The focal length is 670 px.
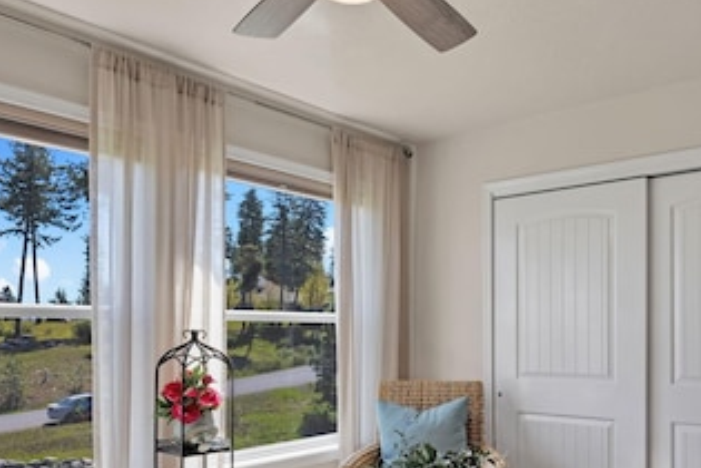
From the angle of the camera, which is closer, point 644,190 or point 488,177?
point 644,190

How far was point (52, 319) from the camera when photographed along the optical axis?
9.93 feet

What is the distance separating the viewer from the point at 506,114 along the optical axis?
3.89 meters

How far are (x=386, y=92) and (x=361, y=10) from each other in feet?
3.02

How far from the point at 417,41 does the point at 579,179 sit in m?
1.27

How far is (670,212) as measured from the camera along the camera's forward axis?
3.25 meters

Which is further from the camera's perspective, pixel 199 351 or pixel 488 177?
pixel 488 177

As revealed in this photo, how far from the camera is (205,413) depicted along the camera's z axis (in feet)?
9.74

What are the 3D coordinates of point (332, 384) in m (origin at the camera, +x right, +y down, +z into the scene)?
(-0.09, 0.91, 4.02)

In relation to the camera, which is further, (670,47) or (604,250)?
(604,250)

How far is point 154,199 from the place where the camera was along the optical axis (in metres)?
3.18

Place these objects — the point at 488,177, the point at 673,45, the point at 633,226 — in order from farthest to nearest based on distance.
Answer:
the point at 488,177, the point at 633,226, the point at 673,45

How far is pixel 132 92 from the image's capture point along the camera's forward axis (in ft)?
10.5

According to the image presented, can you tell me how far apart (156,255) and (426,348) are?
187 cm

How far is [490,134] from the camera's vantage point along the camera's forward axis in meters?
4.11

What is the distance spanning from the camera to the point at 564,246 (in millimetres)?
3669

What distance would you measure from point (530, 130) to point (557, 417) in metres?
1.67

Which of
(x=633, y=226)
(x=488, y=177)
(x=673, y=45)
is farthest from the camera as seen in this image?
(x=488, y=177)

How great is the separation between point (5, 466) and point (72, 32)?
69.4 inches

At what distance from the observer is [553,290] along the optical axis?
3.68 meters

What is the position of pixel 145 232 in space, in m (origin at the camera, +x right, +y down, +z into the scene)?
(-0.86, 0.01, 3.13)

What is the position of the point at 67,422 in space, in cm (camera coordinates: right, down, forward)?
(-118, 82, 304)

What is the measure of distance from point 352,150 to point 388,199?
1.24ft
